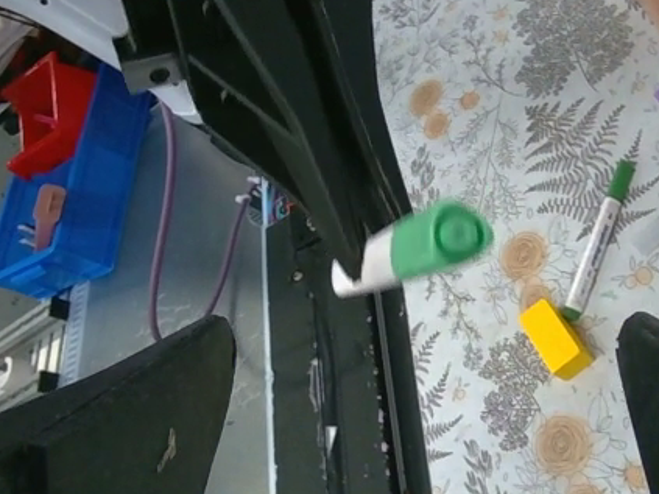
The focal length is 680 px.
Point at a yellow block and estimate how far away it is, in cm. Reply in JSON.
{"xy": [553, 338], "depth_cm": 45.7}
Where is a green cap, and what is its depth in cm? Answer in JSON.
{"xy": [444, 234], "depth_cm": 11.7}
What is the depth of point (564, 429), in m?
0.455
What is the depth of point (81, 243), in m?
0.855
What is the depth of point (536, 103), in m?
0.574
